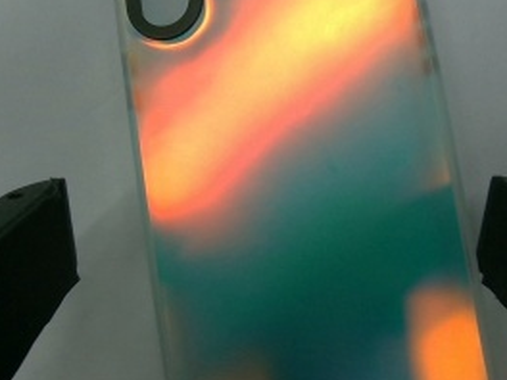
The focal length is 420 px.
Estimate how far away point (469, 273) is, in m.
0.100
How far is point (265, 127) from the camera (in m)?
0.112
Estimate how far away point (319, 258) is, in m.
0.098
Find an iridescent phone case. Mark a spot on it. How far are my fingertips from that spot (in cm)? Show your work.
Where the fingertips would meet: at (277, 189), depth ≈ 11.4 cm
Iridescent phone case: at (312, 271), depth ≈ 9.4 cm
Forward = object depth − fingertip depth = 9.4 − 11.4 = -2.0 cm
Right of the fingertips ≈ 0.6 cm
Down from the fingertips ≈ 1.7 cm
Total distance = √(forward² + right² + down²) = √((-2.0)² + 0.6² + 1.7²) = 2.7 cm
